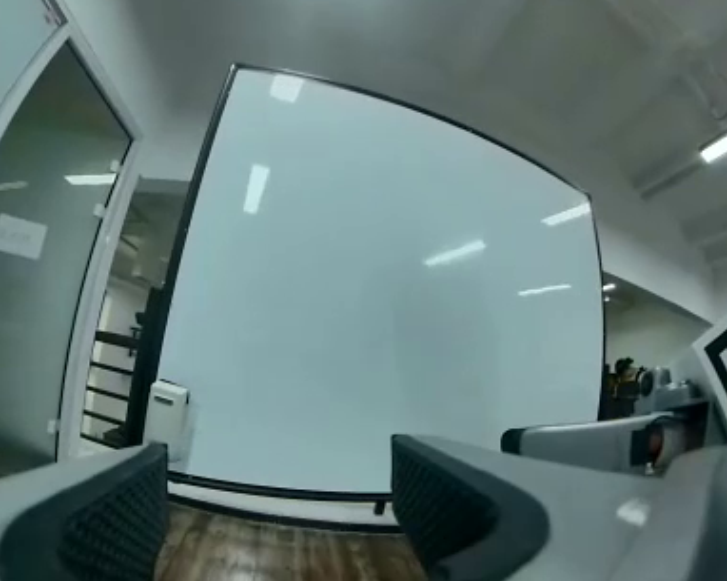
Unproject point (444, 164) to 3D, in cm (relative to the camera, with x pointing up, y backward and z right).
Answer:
(30.3, -70.1, 20.6)

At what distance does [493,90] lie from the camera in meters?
2.282

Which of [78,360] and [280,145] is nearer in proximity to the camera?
[280,145]

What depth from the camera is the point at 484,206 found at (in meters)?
0.720

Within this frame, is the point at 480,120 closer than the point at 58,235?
No

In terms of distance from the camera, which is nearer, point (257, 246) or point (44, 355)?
point (257, 246)

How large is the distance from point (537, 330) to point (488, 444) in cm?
30.4

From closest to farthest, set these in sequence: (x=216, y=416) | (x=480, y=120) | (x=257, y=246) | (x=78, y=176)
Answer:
(x=216, y=416), (x=257, y=246), (x=78, y=176), (x=480, y=120)

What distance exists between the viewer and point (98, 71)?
92.8cm

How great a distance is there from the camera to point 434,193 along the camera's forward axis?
0.668 metres

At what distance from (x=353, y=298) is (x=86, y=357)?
180.1 centimetres

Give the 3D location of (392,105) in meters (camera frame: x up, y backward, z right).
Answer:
(0.465, -0.690, 0.096)

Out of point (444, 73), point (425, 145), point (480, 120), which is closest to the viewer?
point (425, 145)

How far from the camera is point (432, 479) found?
7.0 cm

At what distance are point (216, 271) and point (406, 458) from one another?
1.527ft

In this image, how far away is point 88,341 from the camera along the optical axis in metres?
1.206

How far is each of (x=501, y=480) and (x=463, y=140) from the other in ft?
2.820

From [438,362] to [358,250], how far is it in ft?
0.902

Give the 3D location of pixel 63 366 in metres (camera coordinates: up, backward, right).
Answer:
(-0.460, -1.080, -1.772)

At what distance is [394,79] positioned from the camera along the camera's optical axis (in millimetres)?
2186

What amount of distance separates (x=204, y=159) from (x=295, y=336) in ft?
1.292

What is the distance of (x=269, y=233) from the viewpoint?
0.504 metres

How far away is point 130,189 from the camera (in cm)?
152.0
